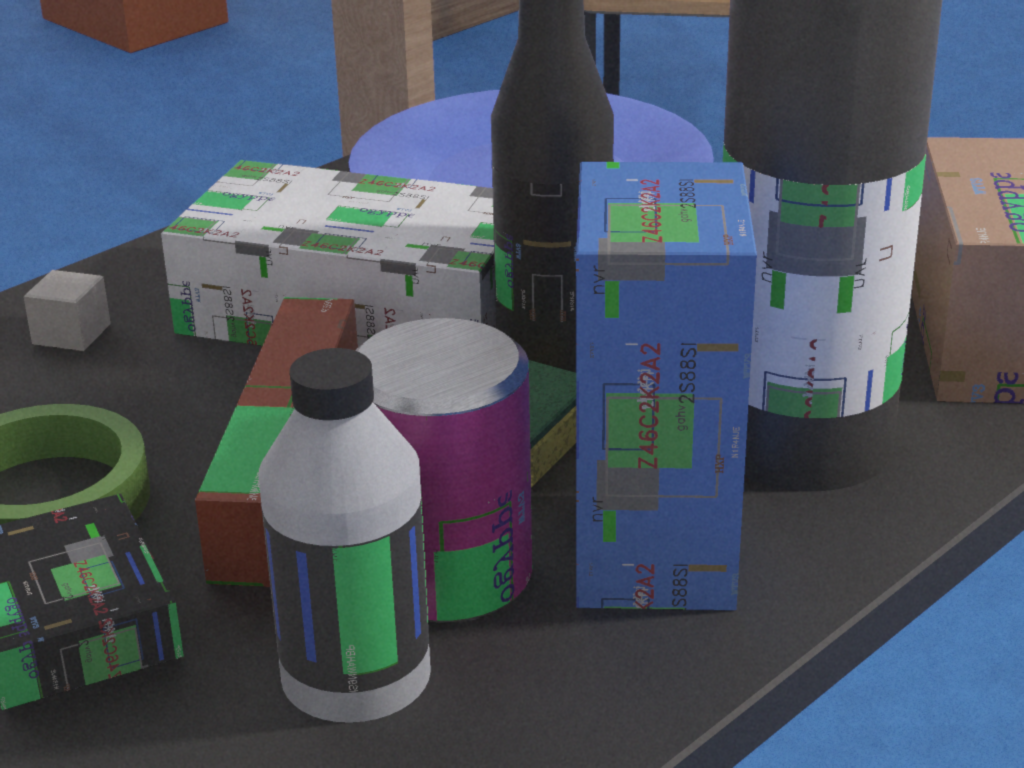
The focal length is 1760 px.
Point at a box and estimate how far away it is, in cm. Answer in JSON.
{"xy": [329, 250], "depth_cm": 90.5}
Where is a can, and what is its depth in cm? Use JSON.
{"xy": [463, 456], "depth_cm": 69.2}
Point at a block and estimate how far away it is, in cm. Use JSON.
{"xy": [67, 310], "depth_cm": 93.2}
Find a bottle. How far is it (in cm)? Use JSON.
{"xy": [345, 547], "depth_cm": 64.4}
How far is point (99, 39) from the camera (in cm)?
371.1
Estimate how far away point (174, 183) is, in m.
3.082
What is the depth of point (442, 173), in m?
1.127
